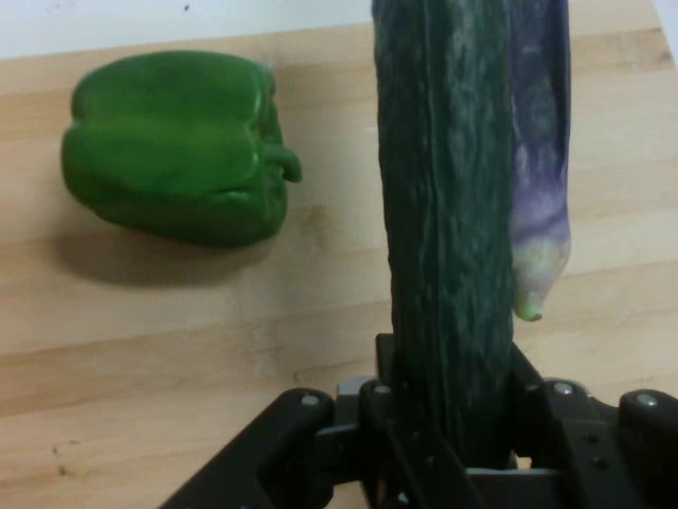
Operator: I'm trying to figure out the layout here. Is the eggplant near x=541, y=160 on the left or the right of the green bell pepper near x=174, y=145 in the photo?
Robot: Right
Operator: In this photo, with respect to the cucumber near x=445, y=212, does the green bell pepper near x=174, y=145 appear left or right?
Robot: Left
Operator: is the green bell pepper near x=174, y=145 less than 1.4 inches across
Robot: No
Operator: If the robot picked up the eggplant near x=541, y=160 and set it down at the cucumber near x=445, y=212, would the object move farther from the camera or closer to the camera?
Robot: Closer
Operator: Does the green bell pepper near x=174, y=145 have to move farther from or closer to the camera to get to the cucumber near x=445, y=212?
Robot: Closer
